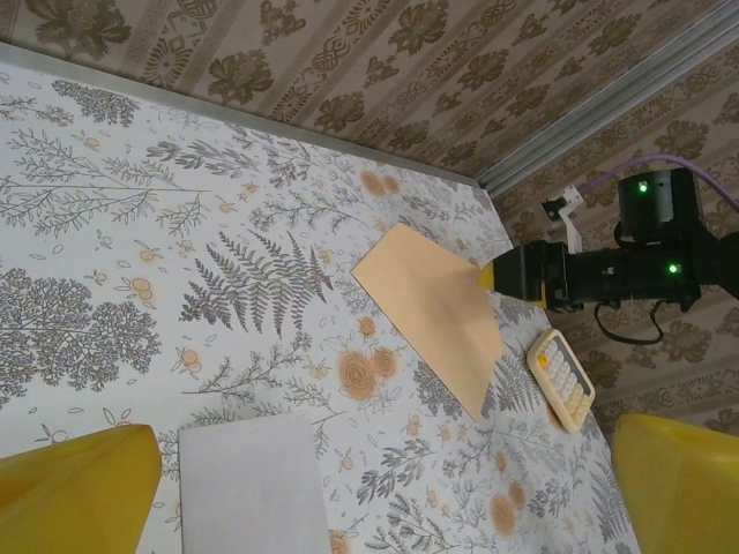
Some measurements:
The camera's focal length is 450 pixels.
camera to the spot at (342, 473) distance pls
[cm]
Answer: 35.1 cm
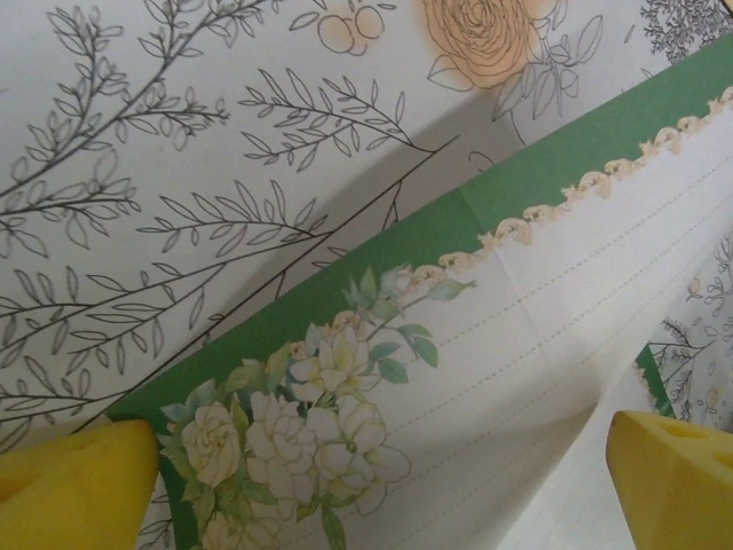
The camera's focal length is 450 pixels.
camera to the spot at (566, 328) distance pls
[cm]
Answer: 11.1 cm
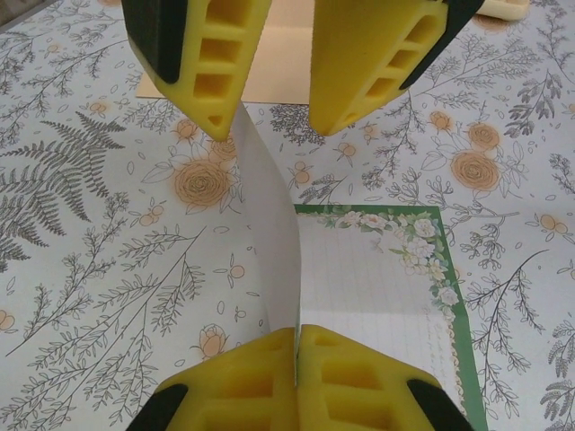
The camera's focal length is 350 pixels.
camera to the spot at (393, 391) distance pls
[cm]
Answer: 6.1 cm
